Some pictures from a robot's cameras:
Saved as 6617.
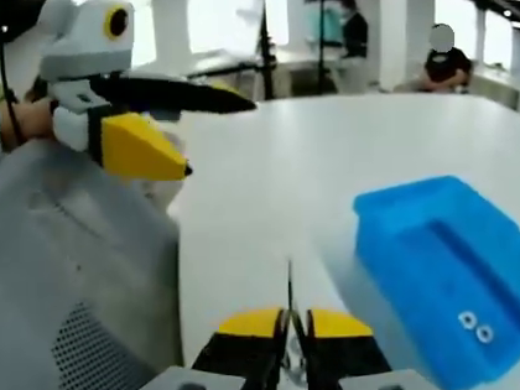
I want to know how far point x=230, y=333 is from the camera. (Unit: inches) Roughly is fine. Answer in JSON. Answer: {"estimate_in": 3}
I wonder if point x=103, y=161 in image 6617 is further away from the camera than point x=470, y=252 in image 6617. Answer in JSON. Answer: {"estimate": false}
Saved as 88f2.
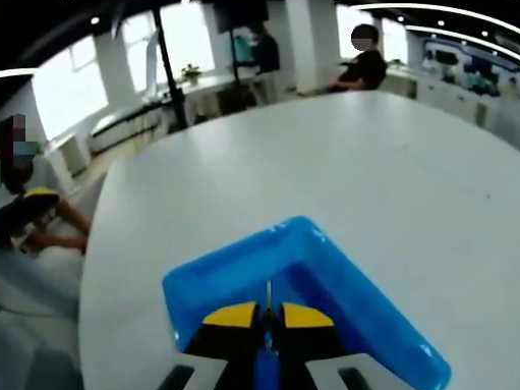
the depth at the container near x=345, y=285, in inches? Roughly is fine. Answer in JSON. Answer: {"estimate_in": 5}
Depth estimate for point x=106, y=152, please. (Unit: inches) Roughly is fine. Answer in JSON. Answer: {"estimate_in": 127}
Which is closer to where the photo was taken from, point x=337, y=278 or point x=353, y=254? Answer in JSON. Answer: {"estimate": "point x=337, y=278"}
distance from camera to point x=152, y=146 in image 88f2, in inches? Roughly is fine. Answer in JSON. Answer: {"estimate_in": 22}
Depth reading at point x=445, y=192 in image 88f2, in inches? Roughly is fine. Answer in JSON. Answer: {"estimate_in": 9}
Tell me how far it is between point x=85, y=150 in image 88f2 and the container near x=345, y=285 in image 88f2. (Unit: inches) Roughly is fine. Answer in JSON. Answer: {"estimate_in": 172}
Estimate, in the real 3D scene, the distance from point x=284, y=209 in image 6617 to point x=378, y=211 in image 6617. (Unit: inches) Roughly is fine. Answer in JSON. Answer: {"estimate_in": 4}
